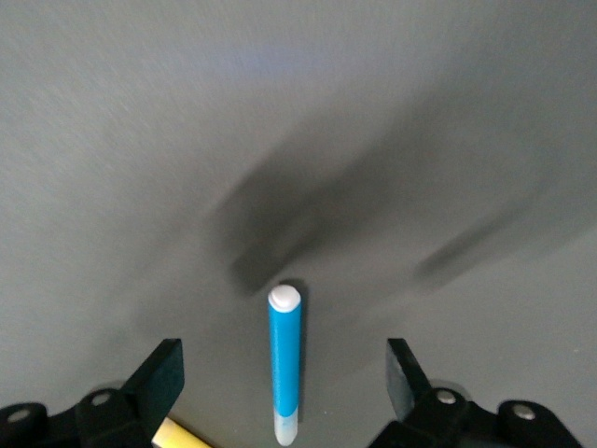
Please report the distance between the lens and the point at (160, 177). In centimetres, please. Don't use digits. Fourteen centimetres
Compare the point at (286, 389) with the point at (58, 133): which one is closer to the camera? The point at (58, 133)
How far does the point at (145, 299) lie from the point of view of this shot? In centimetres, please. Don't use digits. Seventeen centimetres
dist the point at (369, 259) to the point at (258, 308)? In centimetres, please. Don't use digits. Six centimetres
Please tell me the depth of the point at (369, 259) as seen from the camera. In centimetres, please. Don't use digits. Sixteen centimetres
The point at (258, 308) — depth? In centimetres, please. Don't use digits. Eighteen centimetres
